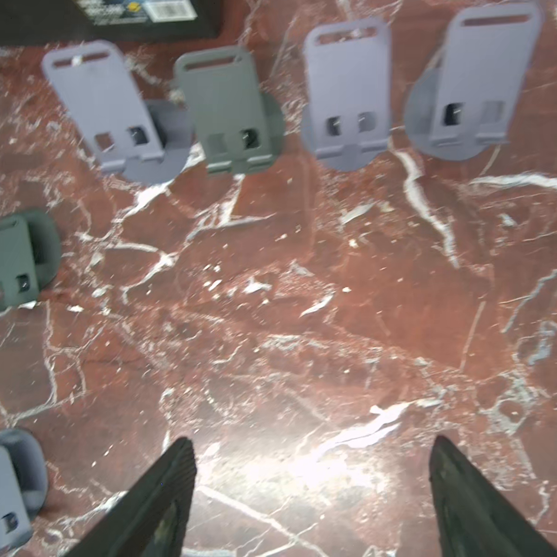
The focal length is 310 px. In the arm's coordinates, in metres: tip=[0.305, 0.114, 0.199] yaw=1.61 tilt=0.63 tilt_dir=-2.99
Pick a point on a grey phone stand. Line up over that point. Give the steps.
Grey phone stand: at (138, 136)
Going straight down, the gripper lands at: (328, 372)
Offset right in the picture ≈ -0.159 m
Offset up in the picture ≈ 0.185 m
Picture right, in the arm's axes = (cos(yaw), sin(yaw)) = (cos(1.61), sin(1.61)) = (-0.039, 0.999)
Picture up, in the arm's axes = (-sin(yaw), cos(yaw)) = (-0.999, -0.039)
Move = offset right × picture right + offset up × picture up = -0.159 × (-0.039, 0.999) + 0.185 × (-0.999, -0.039) = (-0.179, -0.166) m
Goal = tip + move = (0.305, 0.114) + (-0.179, -0.166) = (0.126, -0.052) m
Length of the move = √((-0.179)² + (-0.166)²) = 0.244 m
Lined up already (within 0.02 m)? 0.244 ≥ 0.02, so no
